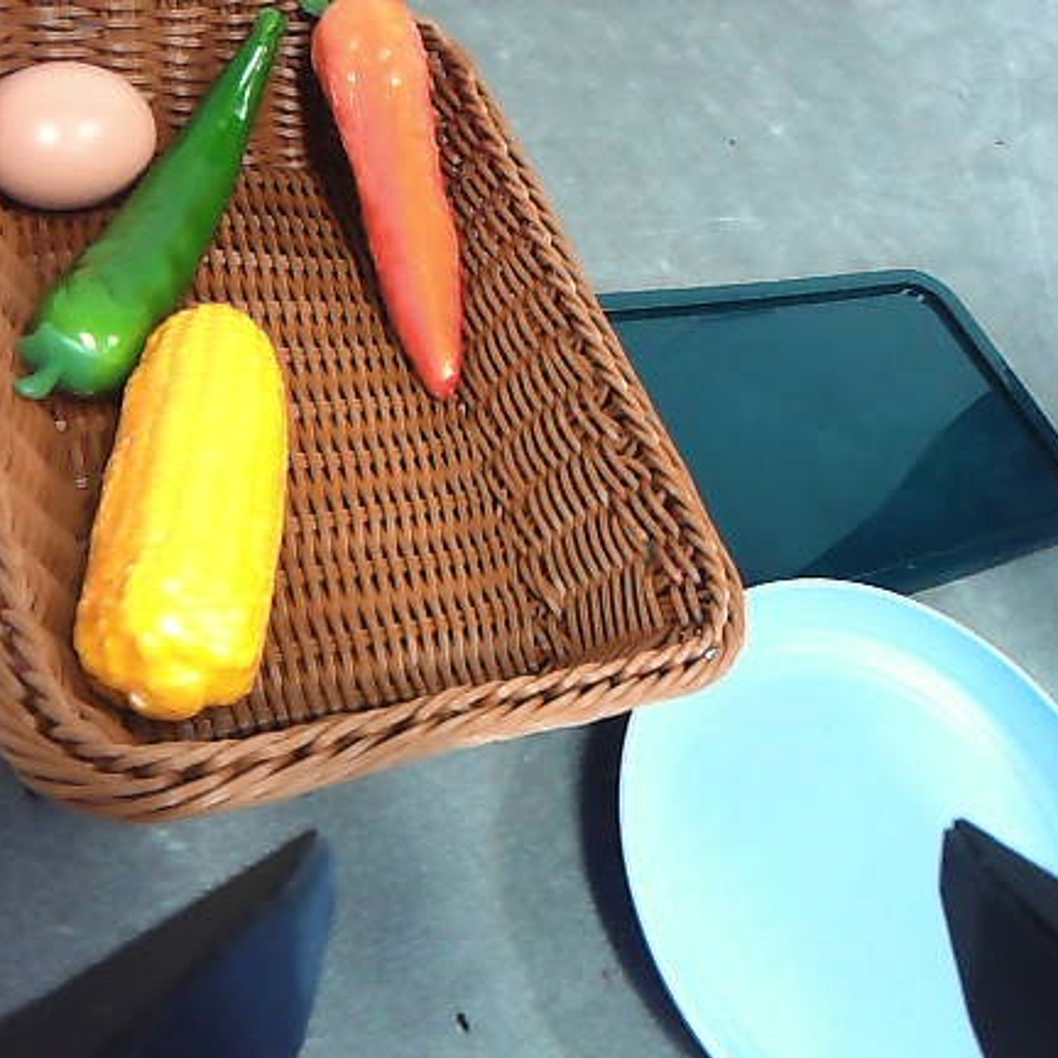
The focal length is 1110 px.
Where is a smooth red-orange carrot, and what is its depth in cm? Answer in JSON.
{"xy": [368, 55], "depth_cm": 38.8}
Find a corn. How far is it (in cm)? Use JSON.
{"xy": [184, 544], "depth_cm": 27.6}
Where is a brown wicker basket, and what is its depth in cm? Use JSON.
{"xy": [505, 564], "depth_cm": 37.8}
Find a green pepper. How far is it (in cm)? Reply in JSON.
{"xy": [128, 280], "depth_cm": 33.4}
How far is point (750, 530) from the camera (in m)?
0.44
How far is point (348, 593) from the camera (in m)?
0.34
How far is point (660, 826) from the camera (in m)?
0.35
